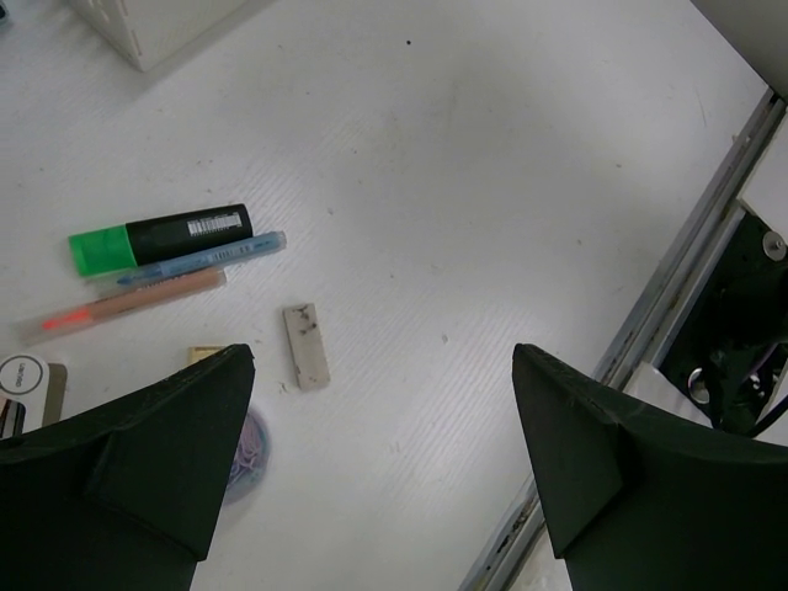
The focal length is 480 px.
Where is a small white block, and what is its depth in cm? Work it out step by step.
Position in the image: (307, 347)
Endpoints: (297, 306), (316, 388)
Apparent span = sqrt((316 - 297)**2 + (388 - 306)**2) = 84 px
Physical span ~ 5.6 cm
Depth = focal length * physical span / apparent span = 480 * 5.6 / 84 = 32.0 cm
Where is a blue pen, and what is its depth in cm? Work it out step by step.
Position in the image: (203, 261)
Endpoints: (117, 285), (284, 239)
Apparent span = sqrt((284 - 117)**2 + (285 - 239)**2) = 173 px
Physical span ~ 10.6 cm
Depth = focal length * physical span / apparent span = 480 * 10.6 / 173 = 29.4 cm
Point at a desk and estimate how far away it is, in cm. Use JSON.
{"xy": [493, 160], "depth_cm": 39.3}
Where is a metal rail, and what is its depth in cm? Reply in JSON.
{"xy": [690, 259], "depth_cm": 43.7}
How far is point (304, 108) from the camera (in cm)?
35.3
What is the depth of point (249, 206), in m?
0.33
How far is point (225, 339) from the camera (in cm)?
31.2
